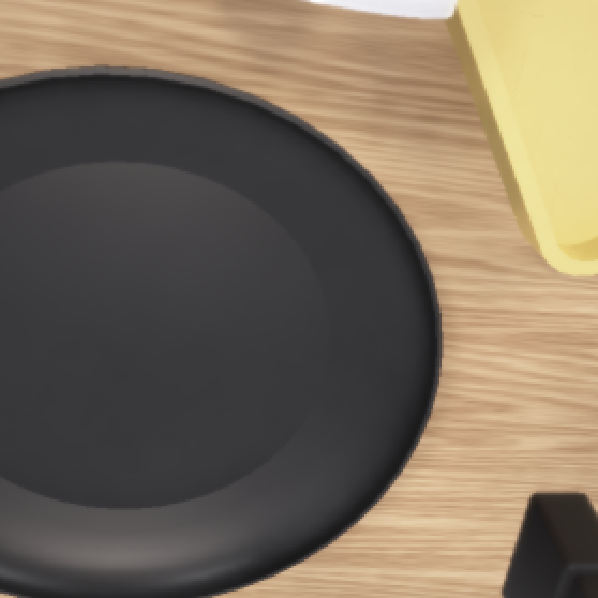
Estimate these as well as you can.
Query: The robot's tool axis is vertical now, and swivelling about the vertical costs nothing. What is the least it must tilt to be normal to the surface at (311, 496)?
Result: 29 deg
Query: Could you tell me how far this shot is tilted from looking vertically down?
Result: 32 deg
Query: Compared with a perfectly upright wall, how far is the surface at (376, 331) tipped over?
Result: 67 deg
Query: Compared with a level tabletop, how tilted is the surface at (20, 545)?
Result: 28 deg
